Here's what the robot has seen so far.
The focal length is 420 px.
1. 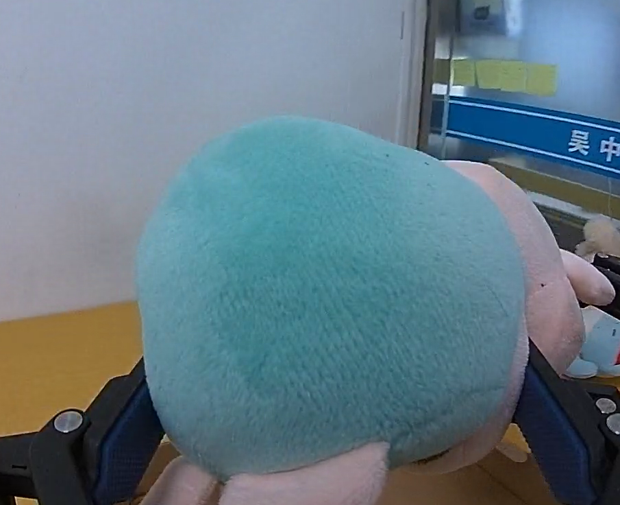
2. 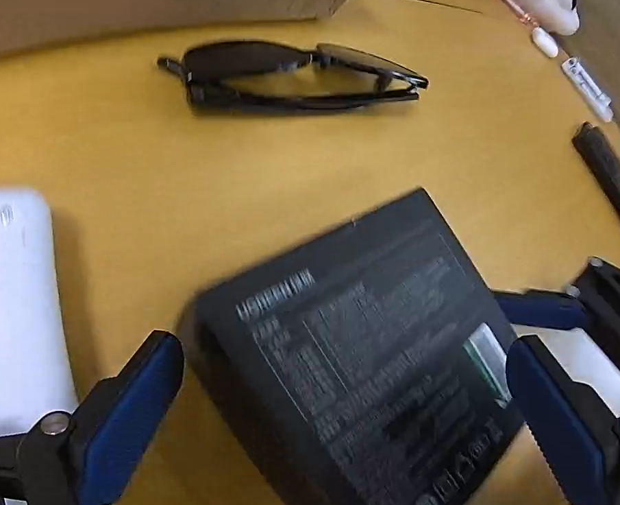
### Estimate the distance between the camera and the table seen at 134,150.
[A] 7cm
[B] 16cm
B

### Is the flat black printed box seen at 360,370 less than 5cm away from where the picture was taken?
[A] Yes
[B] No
B

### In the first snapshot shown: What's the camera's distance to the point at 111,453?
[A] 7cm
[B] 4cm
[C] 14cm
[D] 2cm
A

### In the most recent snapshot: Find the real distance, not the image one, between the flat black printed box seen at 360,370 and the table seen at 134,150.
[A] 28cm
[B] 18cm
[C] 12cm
C

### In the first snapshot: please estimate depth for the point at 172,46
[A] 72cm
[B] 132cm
A

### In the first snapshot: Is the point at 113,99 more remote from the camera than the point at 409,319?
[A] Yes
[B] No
A

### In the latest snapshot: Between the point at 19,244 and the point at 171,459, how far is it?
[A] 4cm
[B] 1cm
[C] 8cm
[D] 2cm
C

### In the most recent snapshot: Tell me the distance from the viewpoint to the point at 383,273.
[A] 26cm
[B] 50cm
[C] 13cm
C

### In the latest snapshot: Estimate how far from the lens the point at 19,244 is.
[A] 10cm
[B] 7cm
A

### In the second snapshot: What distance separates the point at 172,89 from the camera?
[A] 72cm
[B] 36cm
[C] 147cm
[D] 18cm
D

